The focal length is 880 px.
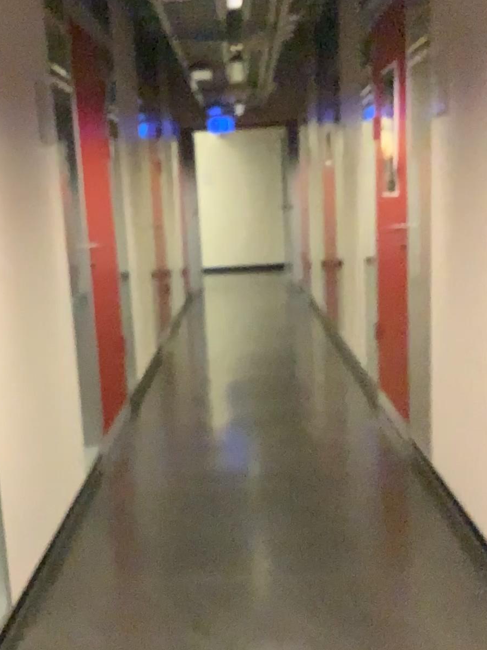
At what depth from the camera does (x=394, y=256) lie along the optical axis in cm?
453

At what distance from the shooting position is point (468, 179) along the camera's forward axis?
2970 mm

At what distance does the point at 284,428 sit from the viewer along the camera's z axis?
183 inches

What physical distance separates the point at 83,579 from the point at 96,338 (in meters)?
1.62

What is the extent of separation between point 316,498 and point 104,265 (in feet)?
5.55

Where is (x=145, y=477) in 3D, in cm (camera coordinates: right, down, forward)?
(-44, 69, 393)

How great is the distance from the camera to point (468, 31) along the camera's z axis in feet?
9.50

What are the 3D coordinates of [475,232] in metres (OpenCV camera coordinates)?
(0.73, -0.29, 2.88)

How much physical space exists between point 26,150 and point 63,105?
96 centimetres

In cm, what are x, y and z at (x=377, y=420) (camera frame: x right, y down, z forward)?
(72, 51, 474)

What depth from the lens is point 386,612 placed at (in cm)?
261

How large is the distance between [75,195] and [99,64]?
0.79 m

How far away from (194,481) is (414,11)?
2.20m

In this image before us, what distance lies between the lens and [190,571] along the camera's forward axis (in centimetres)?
294

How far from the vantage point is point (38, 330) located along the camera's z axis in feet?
10.2

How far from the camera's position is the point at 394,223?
4.50 meters

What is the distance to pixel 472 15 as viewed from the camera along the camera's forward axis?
2.85m
